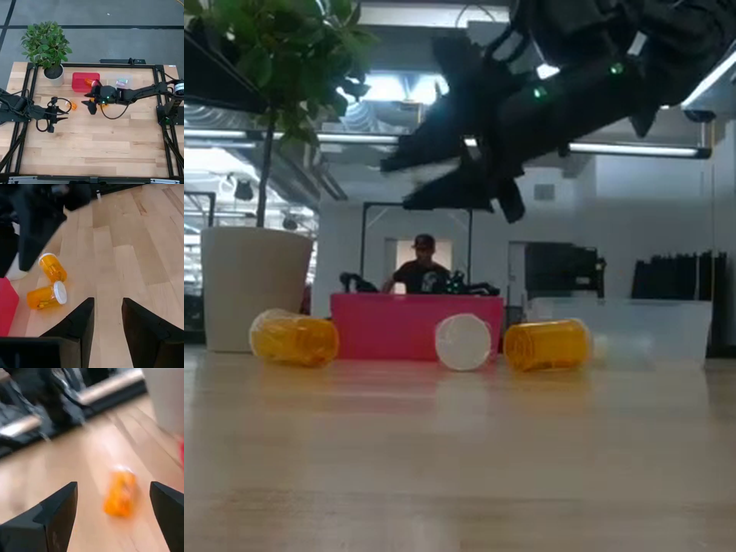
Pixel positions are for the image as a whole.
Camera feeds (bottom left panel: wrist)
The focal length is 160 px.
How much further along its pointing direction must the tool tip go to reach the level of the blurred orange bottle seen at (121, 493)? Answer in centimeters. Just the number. 11.5
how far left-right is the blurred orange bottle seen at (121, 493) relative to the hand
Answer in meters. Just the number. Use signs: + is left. -0.018
